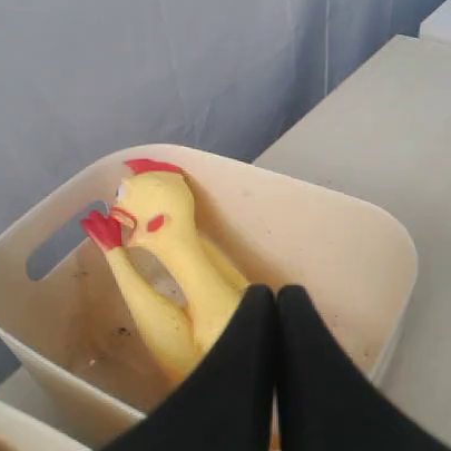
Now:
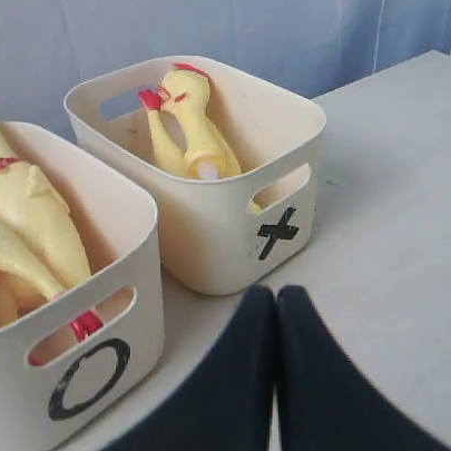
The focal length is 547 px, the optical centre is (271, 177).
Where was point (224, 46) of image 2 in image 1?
[161, 87]
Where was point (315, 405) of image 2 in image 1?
on the gripper
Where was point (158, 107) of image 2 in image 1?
[121, 241]
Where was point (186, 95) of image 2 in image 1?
[164, 218]
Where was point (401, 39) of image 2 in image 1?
[353, 24]
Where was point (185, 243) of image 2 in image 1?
out of view
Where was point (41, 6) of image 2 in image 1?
out of view
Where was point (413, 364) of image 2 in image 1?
out of view
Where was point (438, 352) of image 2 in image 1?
out of view
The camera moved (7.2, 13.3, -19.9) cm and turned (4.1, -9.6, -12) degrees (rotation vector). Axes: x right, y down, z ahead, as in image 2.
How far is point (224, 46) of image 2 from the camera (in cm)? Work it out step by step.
In image 1: (161, 87)
Lens distortion: small
Without the rotation = (161, 87) rotated by (-4.1, 9.6, 12) degrees = (270, 117)
Shift in y = 117 − 46 = 71 px
Pixels from centre = 117 − 177 = -60 px
Depth = (focal length × move down − pixels from centre × move ahead) ÷ shift = (547 × 13.3 − (-60) × (-19.9)) ÷ 71 = (7275.1 − 1194) ÷ 71 = 6081.1 ÷ 71 = 85.6 cm
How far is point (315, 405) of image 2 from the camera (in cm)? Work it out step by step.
In image 1: it moves with the camera, so can't triangulate
Depth by eye ≈ 7.3 cm
